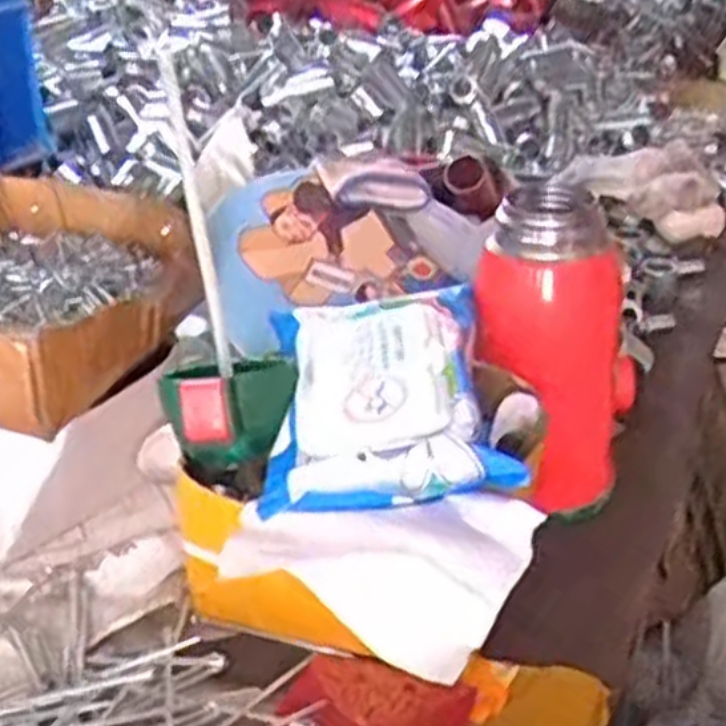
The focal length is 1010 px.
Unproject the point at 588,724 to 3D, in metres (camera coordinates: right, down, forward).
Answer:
(0.105, 0.168, 0.458)

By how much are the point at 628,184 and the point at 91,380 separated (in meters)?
0.59

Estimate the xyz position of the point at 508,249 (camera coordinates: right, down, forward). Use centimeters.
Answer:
(7.5, -5.9, 52.1)

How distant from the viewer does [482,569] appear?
397 mm

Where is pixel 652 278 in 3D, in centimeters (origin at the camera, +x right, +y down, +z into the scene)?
(23.1, -6.7, 80.4)

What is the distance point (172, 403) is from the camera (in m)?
0.47

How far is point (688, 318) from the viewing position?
78.7cm

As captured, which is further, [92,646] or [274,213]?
[274,213]

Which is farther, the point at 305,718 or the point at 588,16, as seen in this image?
the point at 588,16

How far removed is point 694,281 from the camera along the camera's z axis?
2.692ft

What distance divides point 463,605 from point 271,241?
341 millimetres

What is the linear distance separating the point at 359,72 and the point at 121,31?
0.27m

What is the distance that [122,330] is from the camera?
1.744 feet

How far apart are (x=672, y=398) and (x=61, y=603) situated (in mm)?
423

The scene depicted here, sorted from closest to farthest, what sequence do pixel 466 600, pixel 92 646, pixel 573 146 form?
pixel 466 600
pixel 92 646
pixel 573 146

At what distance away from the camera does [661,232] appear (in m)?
0.89

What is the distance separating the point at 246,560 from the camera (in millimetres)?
427

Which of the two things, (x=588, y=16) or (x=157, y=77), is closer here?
(x=157, y=77)

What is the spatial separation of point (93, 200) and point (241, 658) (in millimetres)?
303

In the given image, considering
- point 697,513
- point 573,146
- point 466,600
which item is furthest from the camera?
point 697,513

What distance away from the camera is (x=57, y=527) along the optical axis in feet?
1.95

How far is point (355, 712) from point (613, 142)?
27.33 inches

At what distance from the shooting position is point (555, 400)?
56.0cm
